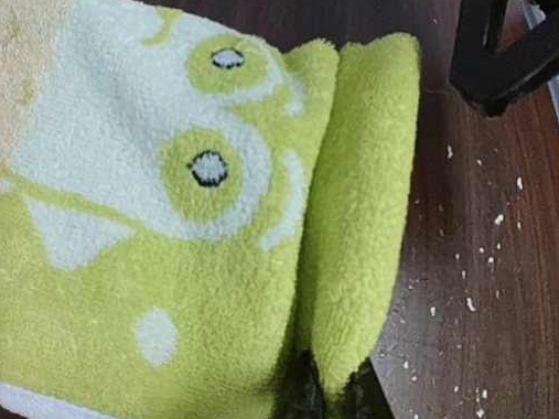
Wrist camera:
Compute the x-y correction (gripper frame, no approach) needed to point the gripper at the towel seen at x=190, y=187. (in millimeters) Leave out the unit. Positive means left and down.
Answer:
(36, -48)
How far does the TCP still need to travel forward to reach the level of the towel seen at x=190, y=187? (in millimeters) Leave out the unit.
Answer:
15
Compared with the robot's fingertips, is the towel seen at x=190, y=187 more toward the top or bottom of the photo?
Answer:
top
